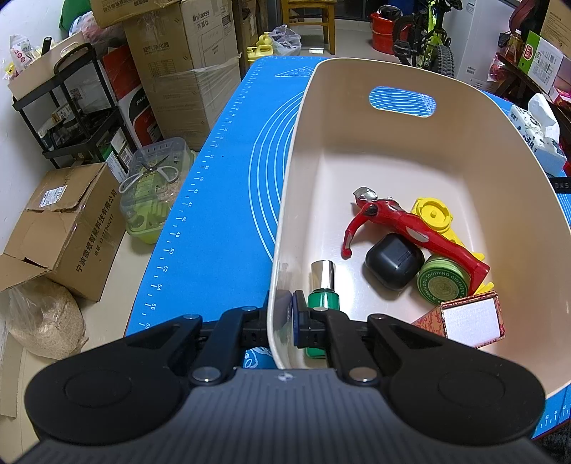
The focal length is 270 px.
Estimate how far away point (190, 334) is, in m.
0.077
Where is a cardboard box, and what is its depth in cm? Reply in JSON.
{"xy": [181, 39], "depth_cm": 61.8}
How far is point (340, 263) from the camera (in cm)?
23.3
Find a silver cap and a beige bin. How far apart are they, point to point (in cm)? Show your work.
Silver cap: pixel (322, 270), depth ≈ 21.0 cm
Beige bin: pixel (464, 155), depth ≈ 26.2 cm
Difference across the image ≈ 22.7 cm
Depth difference = 26.2 − 21.0 = 5.2 cm
Total distance = √(difference across the image² + depth difference²) = √(22.7² + 5.2²) = 23.3 cm
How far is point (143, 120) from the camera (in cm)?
89.2
